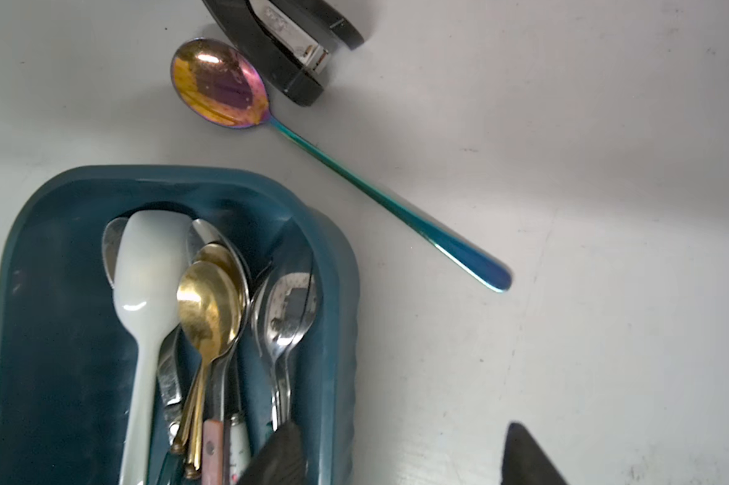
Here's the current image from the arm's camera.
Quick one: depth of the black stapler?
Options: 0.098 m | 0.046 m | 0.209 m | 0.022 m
0.209 m
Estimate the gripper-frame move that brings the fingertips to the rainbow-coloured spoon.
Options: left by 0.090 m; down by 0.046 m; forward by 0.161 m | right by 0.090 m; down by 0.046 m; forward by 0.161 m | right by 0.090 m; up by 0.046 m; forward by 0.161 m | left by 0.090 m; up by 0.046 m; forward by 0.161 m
left by 0.090 m; up by 0.046 m; forward by 0.161 m
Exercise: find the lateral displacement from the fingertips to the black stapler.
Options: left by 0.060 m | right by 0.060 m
left by 0.060 m
